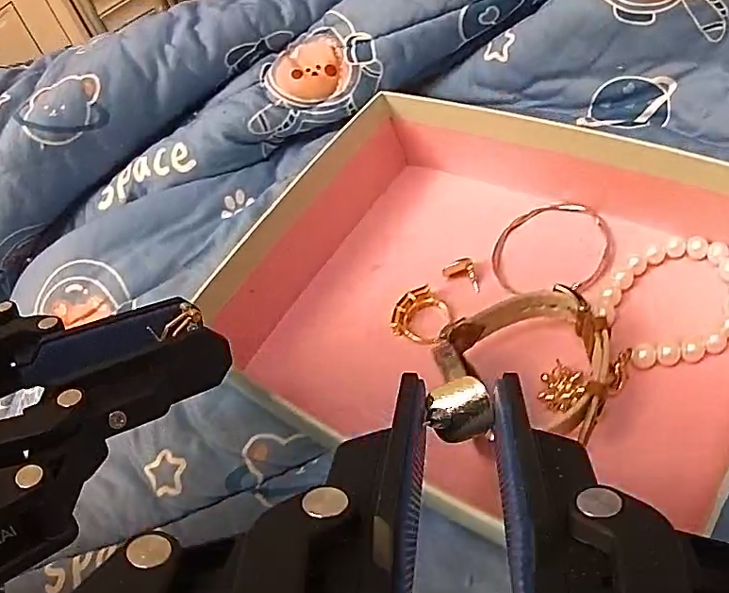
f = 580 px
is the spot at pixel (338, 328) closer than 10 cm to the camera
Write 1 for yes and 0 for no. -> 0
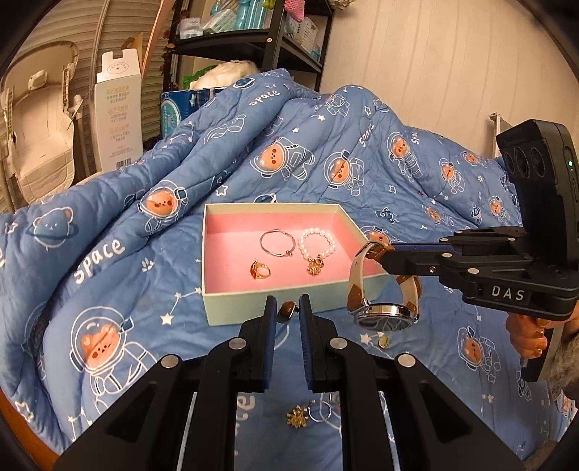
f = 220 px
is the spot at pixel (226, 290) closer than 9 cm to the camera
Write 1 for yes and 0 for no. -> 0
